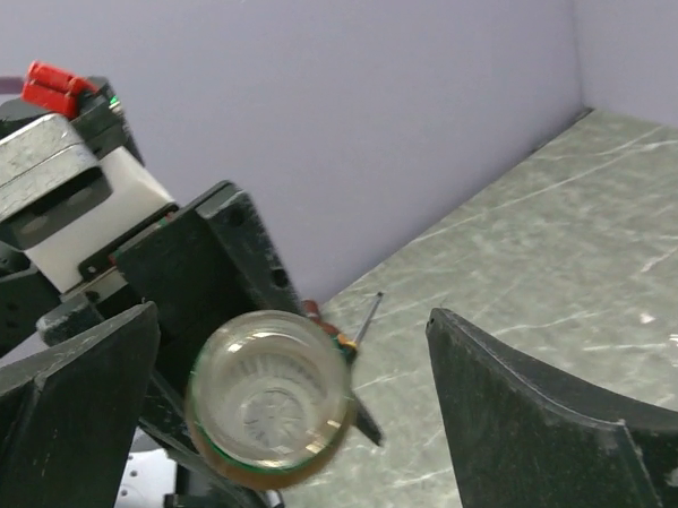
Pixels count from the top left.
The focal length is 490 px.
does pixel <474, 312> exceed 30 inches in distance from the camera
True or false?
False
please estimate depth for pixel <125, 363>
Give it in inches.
4.7 inches or so.
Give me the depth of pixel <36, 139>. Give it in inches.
Its depth is about 6.1 inches.
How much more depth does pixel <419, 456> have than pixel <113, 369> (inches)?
Pixel <419, 456> is farther by 16.1 inches.
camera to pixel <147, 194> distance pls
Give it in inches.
The camera is 7.8 inches from pixel <147, 194>.
